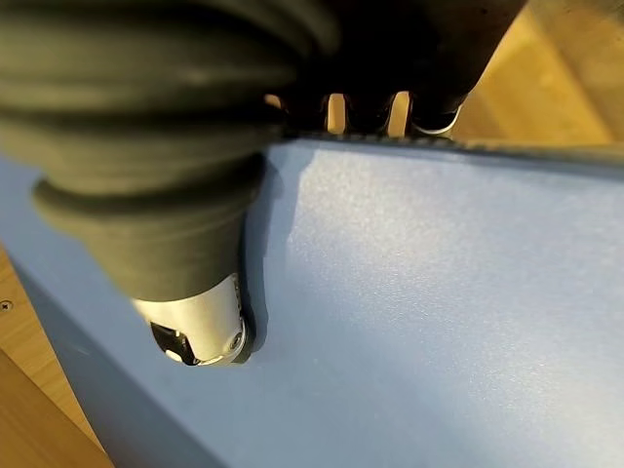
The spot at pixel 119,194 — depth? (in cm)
about 6.4 centimeters
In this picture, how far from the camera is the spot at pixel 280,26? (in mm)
about 58 millimeters
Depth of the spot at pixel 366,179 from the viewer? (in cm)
about 6.2 centimeters
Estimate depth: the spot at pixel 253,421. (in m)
about 0.121 meters
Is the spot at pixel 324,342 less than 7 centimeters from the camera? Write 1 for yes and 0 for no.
0
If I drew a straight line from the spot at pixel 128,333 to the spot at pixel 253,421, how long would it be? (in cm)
about 6.2 centimeters
